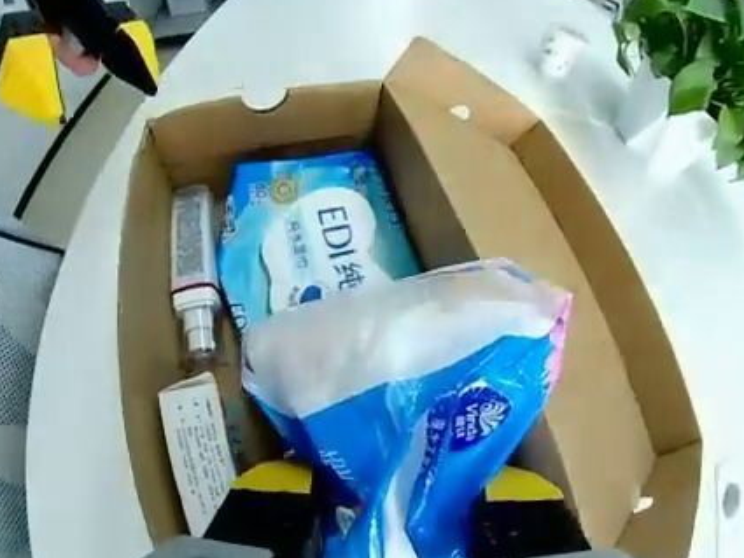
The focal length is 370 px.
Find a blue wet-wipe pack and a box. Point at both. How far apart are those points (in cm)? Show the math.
Blue wet-wipe pack: pixel (314, 230), depth ≈ 21.8 cm
Box: pixel (484, 186), depth ≈ 21.3 cm
Offset in the image plane ≈ 10.5 cm
Depth offset = 21.8 - 21.3 = 0.5 cm
Distance = √(offset in the image plane² + depth offset²) = √(10.5² + 0.5²) = 10.5 cm
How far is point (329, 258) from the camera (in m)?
0.21
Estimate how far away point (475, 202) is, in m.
0.19
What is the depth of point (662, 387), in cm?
20.5
